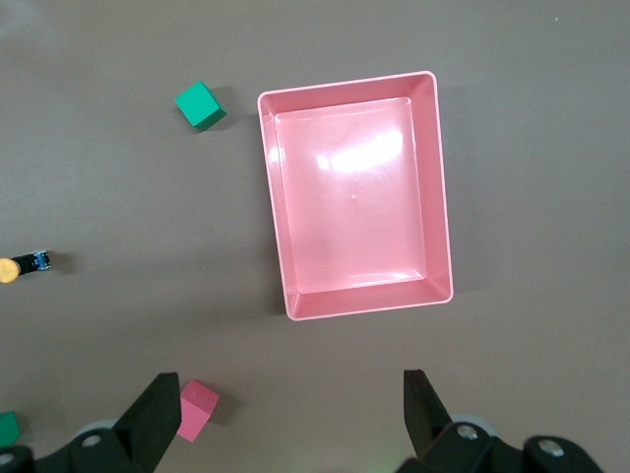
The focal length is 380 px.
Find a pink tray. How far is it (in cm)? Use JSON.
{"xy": [352, 148], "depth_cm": 60.9}
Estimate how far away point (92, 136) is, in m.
0.612
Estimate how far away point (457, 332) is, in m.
0.652
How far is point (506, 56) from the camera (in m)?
0.586
